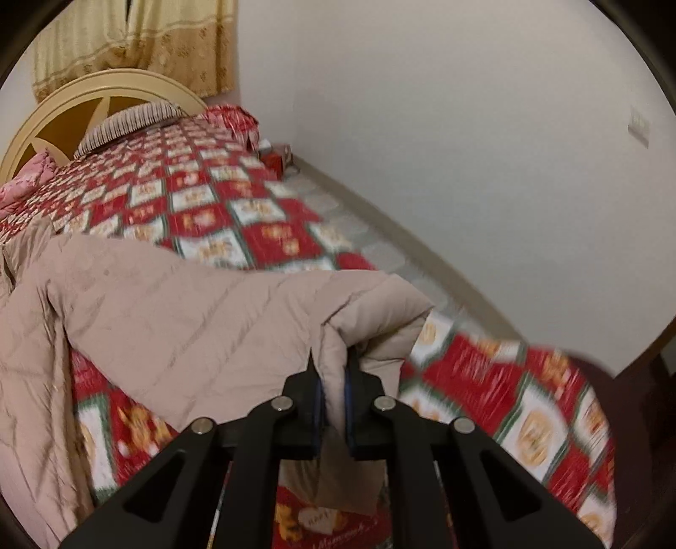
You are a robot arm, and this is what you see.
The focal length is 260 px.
Input: The sleeve at (211, 313) from the spot at pixel (361, 110), distance, in mm? Number only.
Output: 1334
Input: In this picture, how far from the camera is the spot at pixel (407, 195), in mm? Number only.
Output: 1159
Input: how far away is the sleeve at (211, 313) from the camera in this shot
In mm, please. Number only.
Output: 209
Input: Looking at this photo, what's the depth of the spot at pixel (347, 378), in mm? Number only.
Output: 92
Input: The spot at pixel (347, 378) from the spot at pixel (515, 355), distance, in mm? Number only.
Output: 219
